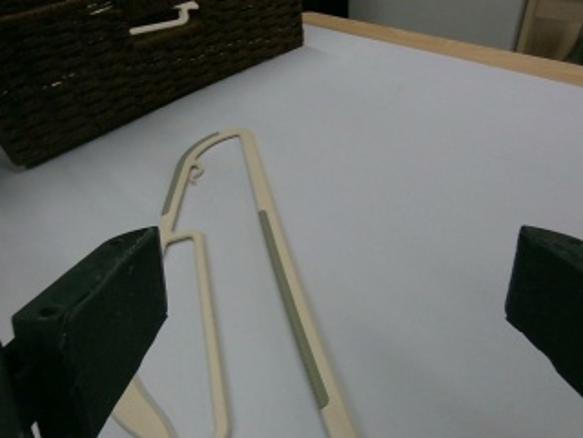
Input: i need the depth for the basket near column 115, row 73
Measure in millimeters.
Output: Approximately 397mm.
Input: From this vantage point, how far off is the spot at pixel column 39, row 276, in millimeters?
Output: It's about 279mm away.
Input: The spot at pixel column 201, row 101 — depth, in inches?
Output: The spot at pixel column 201, row 101 sits about 17.7in away.
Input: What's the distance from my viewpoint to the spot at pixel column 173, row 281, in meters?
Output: Estimated at 0.261m.
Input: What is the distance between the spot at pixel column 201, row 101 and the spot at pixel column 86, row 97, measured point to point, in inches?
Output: Around 4.6in.
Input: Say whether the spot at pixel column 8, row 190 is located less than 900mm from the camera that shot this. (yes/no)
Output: yes
